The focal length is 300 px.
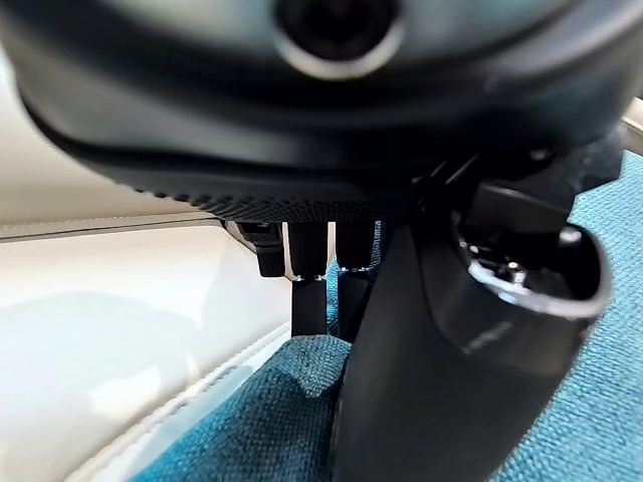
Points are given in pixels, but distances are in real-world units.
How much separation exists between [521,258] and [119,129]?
0.082 metres

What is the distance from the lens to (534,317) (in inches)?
2.03

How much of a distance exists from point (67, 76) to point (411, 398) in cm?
8.7

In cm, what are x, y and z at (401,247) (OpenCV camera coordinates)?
(1.5, -0.1, 7.0)

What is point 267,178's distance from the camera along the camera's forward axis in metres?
0.062

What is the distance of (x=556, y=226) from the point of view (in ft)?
0.204

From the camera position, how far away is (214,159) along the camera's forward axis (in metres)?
0.059

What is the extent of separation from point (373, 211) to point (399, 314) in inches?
1.01

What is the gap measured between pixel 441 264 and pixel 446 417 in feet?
0.109

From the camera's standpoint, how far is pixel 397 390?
0.071 m

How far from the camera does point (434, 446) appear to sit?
7.0 cm

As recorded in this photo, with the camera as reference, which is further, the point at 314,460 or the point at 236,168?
the point at 314,460

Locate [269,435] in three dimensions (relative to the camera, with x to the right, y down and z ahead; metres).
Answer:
(-0.019, 0.053, 0.088)

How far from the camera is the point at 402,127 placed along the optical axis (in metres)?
0.052

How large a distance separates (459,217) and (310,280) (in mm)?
85

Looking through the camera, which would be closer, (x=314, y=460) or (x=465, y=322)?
(x=465, y=322)

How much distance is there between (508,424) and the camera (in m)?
0.062

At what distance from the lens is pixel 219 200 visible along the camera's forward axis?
0.229 ft

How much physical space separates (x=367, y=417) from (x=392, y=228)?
50 mm

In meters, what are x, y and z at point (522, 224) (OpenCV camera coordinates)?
(0.038, -0.006, 0.063)

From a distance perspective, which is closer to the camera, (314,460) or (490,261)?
(490,261)
